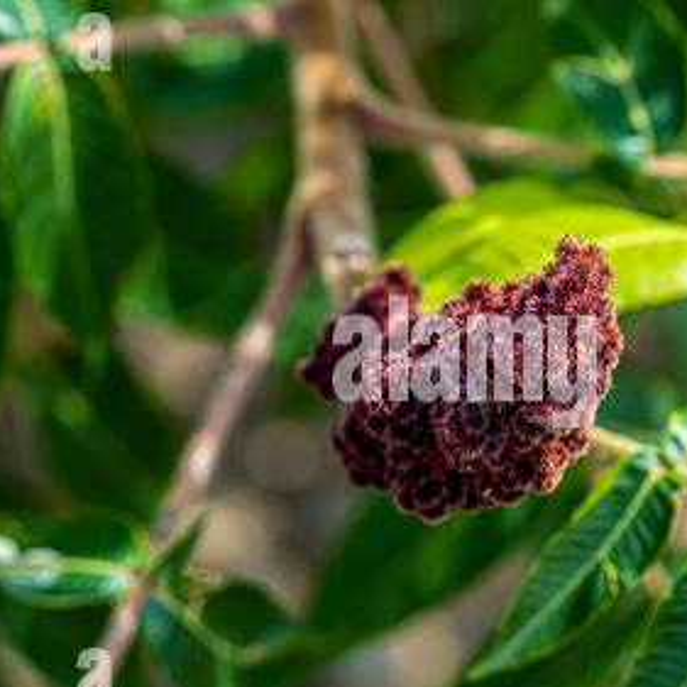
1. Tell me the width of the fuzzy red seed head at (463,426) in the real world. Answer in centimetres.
4.7 centimetres
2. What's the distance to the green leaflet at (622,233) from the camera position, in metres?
0.516 metres
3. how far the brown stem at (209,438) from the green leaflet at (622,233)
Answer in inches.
4.5 inches
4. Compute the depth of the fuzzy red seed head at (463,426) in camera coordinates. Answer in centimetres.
45.6 centimetres
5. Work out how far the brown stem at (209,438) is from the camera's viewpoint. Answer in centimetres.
57.9 centimetres
